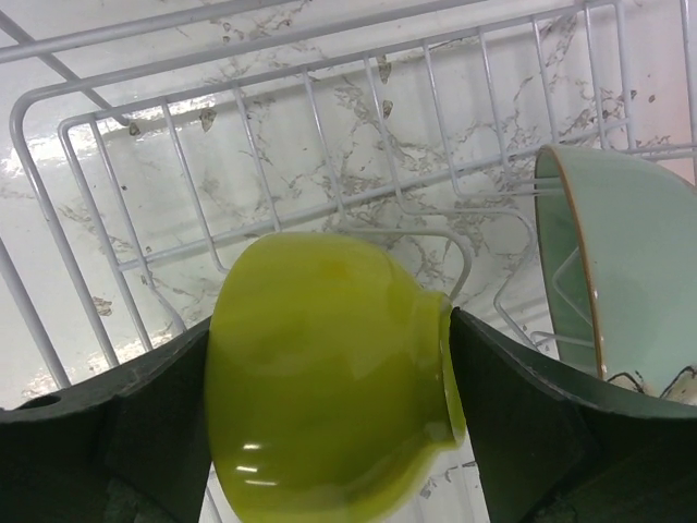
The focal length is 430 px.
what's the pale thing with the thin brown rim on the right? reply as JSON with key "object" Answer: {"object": "bowl"}
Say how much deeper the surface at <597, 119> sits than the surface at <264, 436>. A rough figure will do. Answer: roughly 0.14 m
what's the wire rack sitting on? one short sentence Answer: The wire rack is on a white marbled surface.
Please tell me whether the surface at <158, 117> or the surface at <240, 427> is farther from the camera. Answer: the surface at <158, 117>
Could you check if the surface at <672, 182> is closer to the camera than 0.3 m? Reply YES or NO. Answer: YES
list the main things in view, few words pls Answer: two bowls, white wire rack, marbled surface, dark gripper fingers
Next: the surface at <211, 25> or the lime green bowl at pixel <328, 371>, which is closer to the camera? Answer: the lime green bowl at pixel <328, 371>
